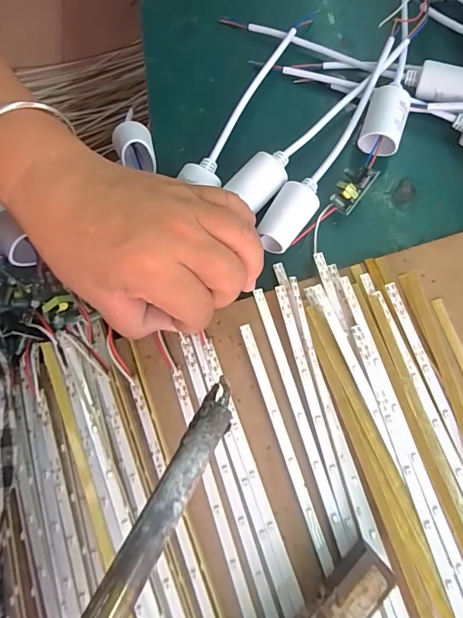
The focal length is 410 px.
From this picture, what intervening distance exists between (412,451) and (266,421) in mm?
79

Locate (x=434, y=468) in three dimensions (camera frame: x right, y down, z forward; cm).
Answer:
(10.9, 7.9, 22.9)

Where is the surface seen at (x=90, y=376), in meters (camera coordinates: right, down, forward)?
(-0.079, 0.032, 0.265)

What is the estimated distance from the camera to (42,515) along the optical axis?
257 mm

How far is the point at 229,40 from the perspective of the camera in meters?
0.29

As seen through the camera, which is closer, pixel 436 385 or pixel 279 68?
pixel 436 385

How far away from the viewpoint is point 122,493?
252mm

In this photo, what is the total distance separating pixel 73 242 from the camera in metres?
0.20

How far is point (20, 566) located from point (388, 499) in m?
0.19

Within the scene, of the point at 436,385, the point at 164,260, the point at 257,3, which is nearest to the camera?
the point at 164,260

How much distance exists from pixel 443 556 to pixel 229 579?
10.7cm

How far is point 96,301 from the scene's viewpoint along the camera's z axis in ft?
0.76

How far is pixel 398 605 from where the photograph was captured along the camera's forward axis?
0.23 metres

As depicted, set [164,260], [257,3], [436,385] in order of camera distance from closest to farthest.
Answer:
[164,260] < [436,385] < [257,3]

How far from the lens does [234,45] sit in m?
0.29

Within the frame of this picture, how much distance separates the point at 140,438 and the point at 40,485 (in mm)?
56

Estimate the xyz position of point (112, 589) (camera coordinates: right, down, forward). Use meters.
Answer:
(-0.038, 0.091, 0.173)

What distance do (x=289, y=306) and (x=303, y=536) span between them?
0.385 feet

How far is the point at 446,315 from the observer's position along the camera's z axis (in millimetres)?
246

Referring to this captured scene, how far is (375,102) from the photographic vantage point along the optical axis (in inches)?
9.74

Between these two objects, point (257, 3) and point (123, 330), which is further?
point (257, 3)

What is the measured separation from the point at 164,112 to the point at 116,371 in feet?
0.61

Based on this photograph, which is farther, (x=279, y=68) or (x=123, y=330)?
(x=279, y=68)
